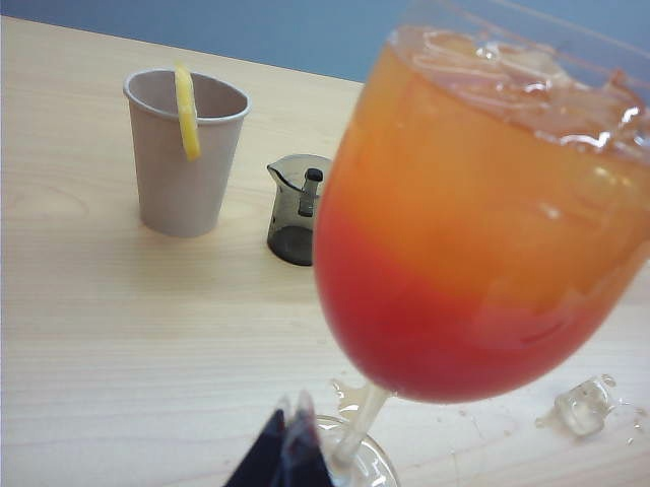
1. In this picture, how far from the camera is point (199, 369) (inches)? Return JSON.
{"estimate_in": 10}
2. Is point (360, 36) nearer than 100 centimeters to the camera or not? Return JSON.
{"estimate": true}
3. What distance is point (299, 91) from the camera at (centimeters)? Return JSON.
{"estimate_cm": 62}
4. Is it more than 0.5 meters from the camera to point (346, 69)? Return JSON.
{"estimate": true}
